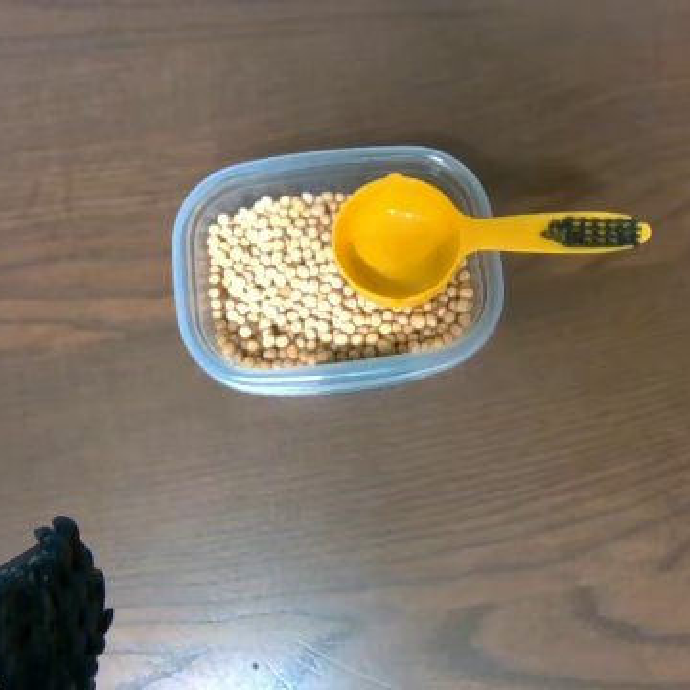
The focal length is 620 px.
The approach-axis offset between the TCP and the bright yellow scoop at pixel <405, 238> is 24 cm.
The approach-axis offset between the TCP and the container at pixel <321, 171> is 26 cm.
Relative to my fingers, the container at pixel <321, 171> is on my left.
